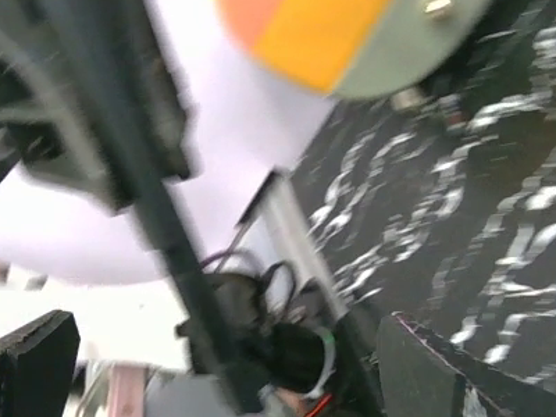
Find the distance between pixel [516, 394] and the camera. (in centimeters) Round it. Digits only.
9
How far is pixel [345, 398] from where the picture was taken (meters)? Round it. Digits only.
0.51
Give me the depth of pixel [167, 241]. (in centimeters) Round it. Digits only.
16
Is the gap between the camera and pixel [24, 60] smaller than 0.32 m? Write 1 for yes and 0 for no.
1
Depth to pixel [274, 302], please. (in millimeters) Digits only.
673
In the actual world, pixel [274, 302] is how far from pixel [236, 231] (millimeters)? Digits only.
192
